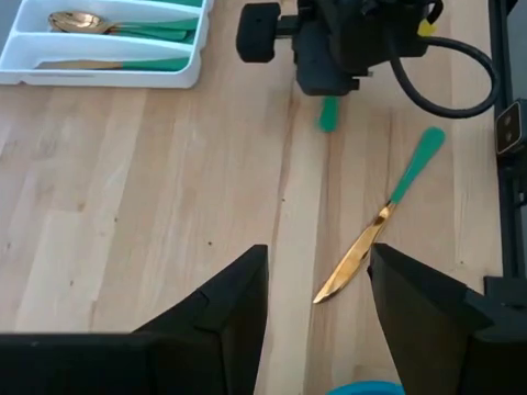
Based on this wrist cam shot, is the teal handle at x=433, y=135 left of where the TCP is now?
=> no
